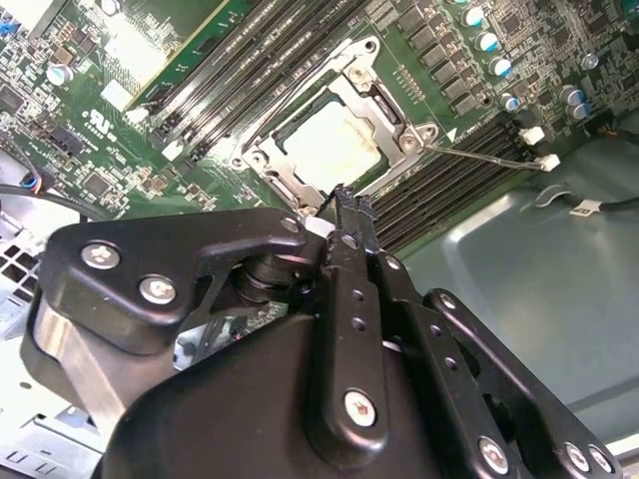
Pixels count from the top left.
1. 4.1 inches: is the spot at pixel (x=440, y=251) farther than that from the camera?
Yes
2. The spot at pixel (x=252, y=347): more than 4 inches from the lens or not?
No
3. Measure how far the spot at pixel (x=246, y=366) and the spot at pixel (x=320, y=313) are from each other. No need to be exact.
1 inch
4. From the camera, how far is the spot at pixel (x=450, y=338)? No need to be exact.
4 inches
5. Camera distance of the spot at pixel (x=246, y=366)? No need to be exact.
3 inches
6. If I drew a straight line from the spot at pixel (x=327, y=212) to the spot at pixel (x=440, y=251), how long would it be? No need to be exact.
5 inches
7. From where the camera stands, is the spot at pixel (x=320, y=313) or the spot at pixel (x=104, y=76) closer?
The spot at pixel (x=320, y=313)
